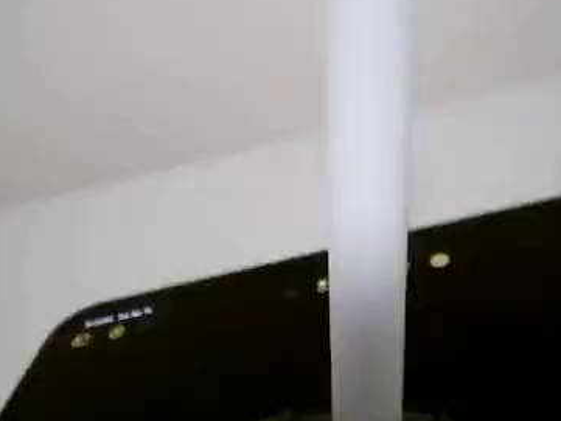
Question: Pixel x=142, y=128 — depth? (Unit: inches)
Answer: 9.6 inches

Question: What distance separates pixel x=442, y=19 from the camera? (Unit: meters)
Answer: 0.222 meters

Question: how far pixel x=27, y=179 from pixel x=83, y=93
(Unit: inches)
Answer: 2.1 inches

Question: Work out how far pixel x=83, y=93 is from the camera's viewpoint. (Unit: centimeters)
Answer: 23.8 centimeters

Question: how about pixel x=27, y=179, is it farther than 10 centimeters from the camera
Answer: yes

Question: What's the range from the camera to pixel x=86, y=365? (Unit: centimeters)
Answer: 14.2 centimeters

